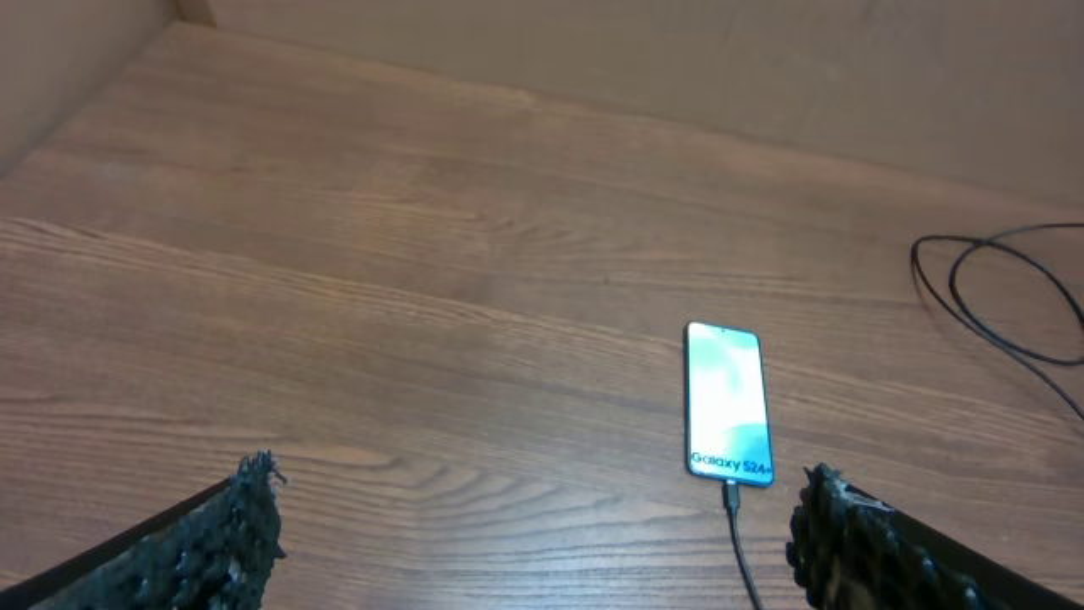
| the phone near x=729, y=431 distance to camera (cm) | 48.7 |
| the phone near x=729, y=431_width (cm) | 7.5 |
